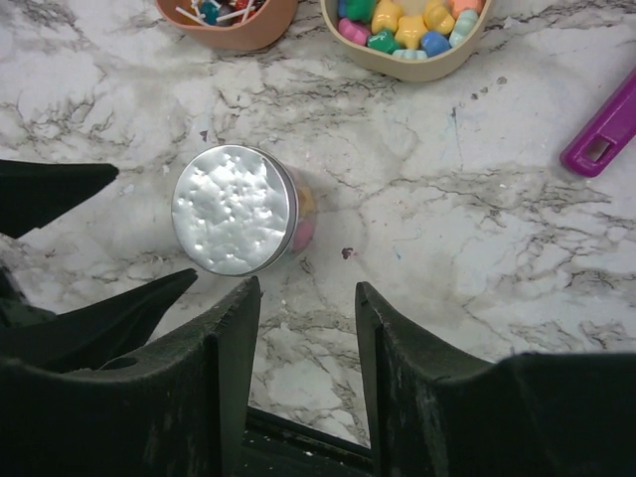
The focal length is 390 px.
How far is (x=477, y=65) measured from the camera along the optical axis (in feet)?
0.849

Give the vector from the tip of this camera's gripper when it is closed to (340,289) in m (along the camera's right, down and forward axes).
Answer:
(0.020, 0.017, 0.142)

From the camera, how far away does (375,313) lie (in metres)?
0.110

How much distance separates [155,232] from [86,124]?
12.3 cm

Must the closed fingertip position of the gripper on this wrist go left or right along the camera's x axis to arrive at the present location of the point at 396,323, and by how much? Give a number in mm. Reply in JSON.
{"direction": "right", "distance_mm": 26}

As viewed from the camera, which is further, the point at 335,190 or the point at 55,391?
the point at 335,190

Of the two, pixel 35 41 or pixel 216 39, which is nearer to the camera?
pixel 216 39

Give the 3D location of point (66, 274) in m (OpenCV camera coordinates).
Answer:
(-0.243, 0.032, 0.367)

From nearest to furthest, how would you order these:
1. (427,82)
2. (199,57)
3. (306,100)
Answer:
(427,82)
(306,100)
(199,57)

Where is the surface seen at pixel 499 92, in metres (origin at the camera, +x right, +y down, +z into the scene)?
(0.118, -0.098, 0.256)

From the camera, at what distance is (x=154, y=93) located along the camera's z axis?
33.2 cm

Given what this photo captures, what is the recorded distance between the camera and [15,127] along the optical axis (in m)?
0.379

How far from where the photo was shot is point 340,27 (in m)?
0.262

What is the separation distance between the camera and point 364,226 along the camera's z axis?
0.284 metres

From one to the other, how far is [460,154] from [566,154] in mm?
62

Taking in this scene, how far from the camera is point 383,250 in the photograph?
0.921 feet

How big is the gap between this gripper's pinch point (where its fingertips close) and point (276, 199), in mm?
98

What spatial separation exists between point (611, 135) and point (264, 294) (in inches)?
9.79

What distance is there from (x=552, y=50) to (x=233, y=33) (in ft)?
0.692

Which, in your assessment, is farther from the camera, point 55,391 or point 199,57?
point 199,57

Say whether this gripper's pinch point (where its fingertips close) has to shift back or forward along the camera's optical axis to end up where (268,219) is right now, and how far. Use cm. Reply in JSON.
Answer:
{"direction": "forward", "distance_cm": 8.6}

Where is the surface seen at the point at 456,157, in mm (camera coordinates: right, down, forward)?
(92, -57, 264)

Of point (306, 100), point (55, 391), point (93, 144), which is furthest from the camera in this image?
point (93, 144)

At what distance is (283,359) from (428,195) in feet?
0.546

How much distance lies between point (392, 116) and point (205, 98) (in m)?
0.154

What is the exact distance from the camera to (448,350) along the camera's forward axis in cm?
8.4

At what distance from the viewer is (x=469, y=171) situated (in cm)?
26.2
